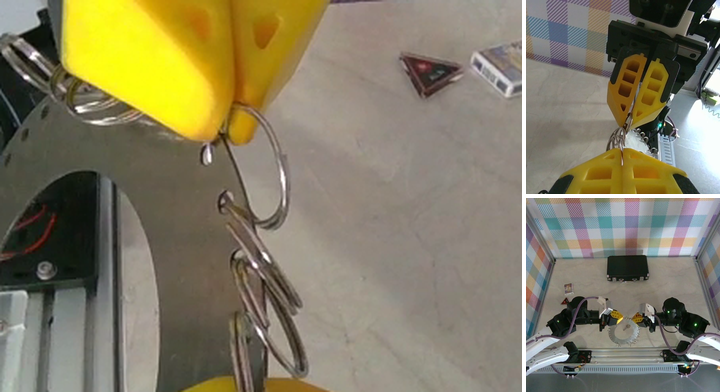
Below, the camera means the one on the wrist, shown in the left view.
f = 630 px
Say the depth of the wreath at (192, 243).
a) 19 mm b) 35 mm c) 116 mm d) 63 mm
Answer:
c
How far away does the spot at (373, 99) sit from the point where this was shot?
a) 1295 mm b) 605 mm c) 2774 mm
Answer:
b
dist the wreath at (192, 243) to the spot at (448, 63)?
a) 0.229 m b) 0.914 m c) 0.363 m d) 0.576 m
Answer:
d
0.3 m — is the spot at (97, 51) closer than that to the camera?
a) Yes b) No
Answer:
a
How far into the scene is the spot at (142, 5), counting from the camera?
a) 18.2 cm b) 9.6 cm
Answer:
b
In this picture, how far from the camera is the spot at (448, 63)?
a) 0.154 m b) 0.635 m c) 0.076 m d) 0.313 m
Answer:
b
